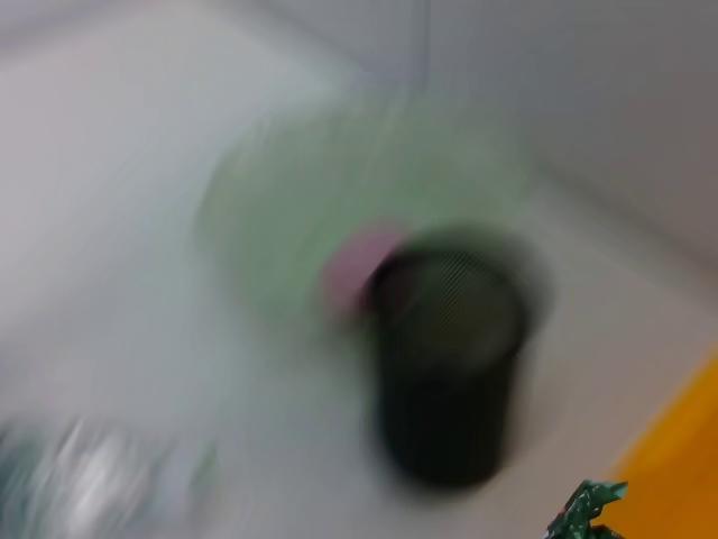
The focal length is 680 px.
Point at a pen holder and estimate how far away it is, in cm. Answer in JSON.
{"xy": [449, 383], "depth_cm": 31.1}
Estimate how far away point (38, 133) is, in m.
0.58
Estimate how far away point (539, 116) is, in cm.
50.1
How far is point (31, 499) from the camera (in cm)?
36.1
